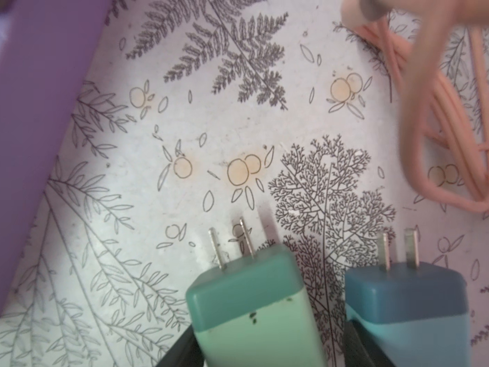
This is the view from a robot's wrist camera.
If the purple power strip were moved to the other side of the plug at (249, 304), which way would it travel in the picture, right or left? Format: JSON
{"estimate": "right"}
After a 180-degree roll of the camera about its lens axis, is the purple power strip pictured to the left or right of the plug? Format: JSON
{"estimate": "right"}
